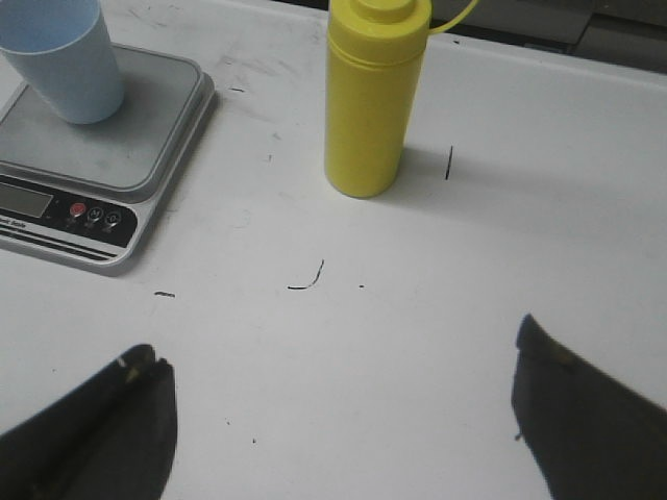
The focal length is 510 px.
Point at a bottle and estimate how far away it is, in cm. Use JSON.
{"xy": [376, 36], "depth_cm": 28.9}
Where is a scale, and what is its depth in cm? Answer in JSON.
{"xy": [84, 188], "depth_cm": 40.2}
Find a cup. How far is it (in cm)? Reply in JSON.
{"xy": [77, 54], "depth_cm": 35.5}
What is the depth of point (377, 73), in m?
0.31
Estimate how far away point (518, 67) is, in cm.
51.3
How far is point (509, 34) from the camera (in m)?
0.53
